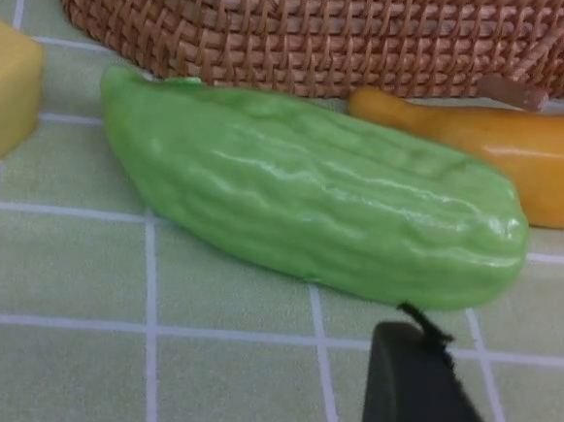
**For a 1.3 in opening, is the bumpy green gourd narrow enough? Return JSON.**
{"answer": false}

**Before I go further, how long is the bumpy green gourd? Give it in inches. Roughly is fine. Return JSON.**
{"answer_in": 5}

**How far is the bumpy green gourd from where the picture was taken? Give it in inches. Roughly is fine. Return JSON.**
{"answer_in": 9}

